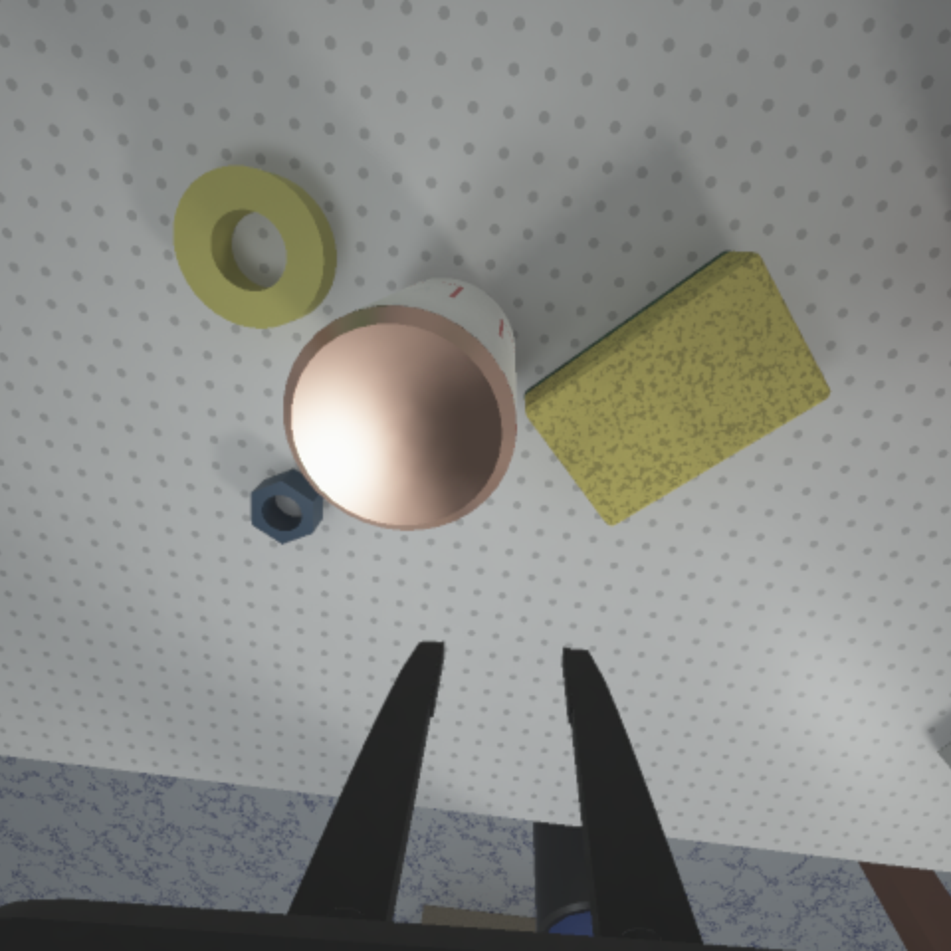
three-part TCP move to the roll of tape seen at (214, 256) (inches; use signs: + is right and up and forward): -5.0, 3.7, 5.2
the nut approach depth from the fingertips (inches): 5.7
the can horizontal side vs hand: left
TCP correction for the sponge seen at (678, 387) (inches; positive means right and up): 2.8, 1.7
